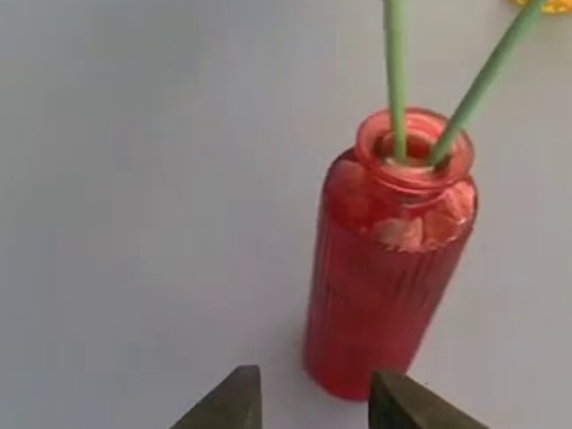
**Question:** how wide the red vase located at (399, 206) is?
a. 22 millimeters
b. 45 millimeters
**Answer:** b

**Question:** Which is closest to the camera between the long green stem located at (525, 20) and the red vase located at (399, 206)?
a. the red vase
b. the long green stem
**Answer:** b

